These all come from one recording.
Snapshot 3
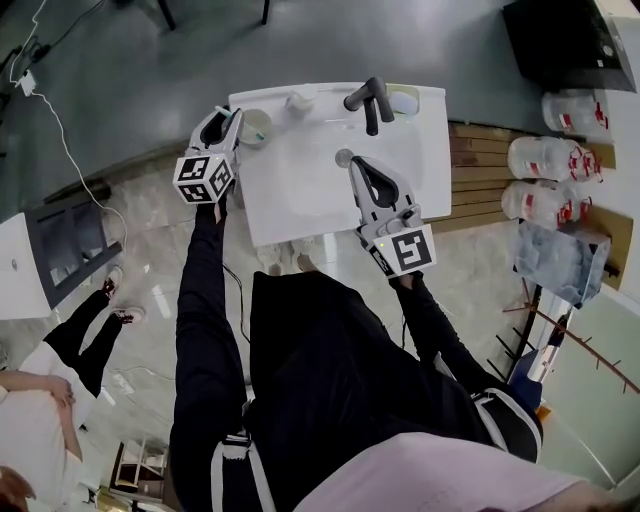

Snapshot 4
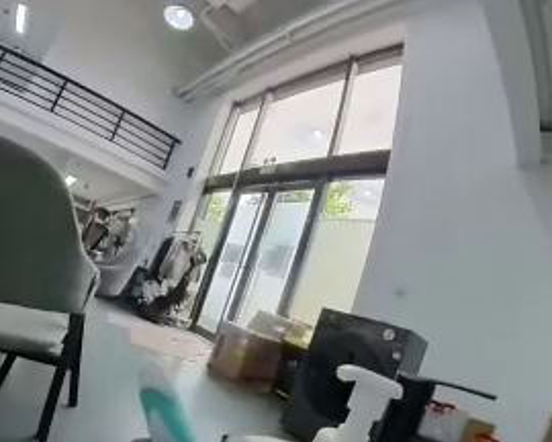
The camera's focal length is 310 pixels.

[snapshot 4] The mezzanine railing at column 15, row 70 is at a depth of 14.1 ft.
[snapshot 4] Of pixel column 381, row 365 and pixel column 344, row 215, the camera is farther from pixel column 344, row 215.
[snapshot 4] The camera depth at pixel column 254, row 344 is 8.7 ft.
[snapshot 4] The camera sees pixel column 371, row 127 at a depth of 13.2 ft.
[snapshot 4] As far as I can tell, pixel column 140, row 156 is 19.7 ft from the camera.
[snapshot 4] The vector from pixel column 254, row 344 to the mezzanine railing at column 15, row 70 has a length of 20.4 ft.
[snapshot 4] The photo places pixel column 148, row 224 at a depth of 20.6 ft.
